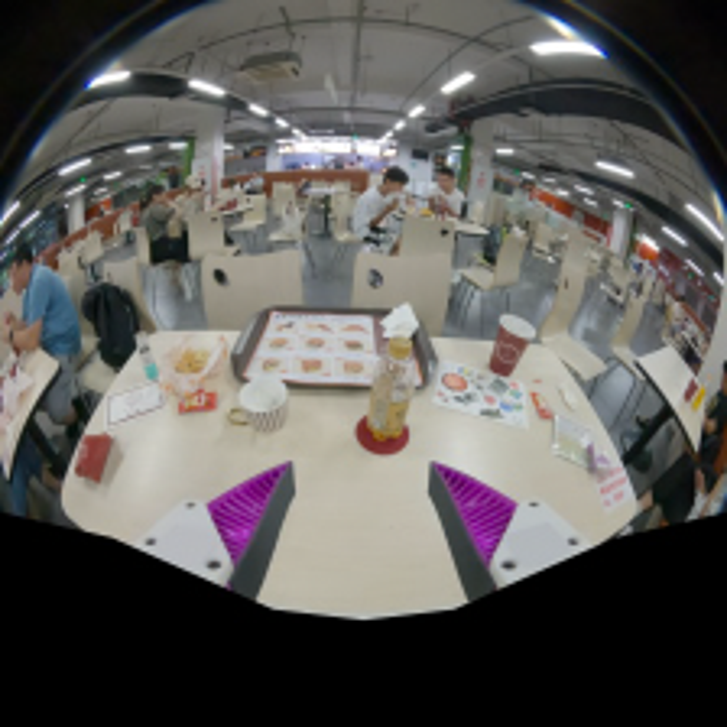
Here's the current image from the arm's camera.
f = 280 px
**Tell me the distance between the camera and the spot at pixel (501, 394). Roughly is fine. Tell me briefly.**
Approximately 56cm.

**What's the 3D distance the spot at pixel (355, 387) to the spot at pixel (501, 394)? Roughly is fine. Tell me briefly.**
I get 32cm.

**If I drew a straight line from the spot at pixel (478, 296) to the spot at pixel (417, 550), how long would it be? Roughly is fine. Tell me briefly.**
~303cm

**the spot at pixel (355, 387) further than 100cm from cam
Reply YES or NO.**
NO

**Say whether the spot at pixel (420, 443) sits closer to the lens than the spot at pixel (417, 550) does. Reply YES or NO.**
NO

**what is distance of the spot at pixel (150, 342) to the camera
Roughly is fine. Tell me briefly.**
60cm.

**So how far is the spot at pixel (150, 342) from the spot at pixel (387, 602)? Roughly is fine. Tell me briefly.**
roughly 79cm

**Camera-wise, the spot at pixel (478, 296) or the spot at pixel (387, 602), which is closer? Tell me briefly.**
Closer: the spot at pixel (387, 602)

